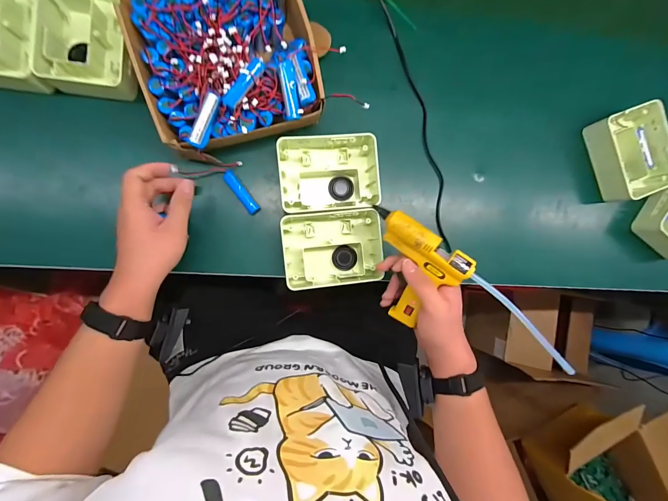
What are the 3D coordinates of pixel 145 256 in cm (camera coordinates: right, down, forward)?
(-21.7, 0.7, 37.2)

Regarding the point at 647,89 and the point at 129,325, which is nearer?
the point at 129,325

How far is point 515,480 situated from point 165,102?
0.627m

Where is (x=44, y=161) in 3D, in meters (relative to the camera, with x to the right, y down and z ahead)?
(-0.658, -0.202, 0.734)

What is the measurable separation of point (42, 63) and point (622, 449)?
144.2 centimetres

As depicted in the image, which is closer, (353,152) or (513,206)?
(353,152)

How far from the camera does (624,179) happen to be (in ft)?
1.720

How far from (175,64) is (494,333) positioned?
1177 millimetres

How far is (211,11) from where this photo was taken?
0.400 metres

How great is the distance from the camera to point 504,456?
39.5 centimetres

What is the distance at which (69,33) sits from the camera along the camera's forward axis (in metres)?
0.450

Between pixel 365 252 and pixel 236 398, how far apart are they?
272mm

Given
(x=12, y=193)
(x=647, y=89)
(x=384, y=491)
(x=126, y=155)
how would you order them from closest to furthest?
1. (x=384, y=491)
2. (x=647, y=89)
3. (x=12, y=193)
4. (x=126, y=155)

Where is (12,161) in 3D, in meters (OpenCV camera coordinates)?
(-0.671, -0.185, 0.674)

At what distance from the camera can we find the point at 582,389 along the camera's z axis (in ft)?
3.153

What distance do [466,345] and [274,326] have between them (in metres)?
0.336

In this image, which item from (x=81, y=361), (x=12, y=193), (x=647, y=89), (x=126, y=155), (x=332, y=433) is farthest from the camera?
(x=126, y=155)

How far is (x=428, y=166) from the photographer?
51.8cm

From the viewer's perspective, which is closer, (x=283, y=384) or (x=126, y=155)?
(x=283, y=384)

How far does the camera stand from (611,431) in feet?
2.431

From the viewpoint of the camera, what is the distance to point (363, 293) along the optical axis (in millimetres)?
617

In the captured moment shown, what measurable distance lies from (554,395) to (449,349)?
87.2 cm

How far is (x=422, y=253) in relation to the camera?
0.390 m
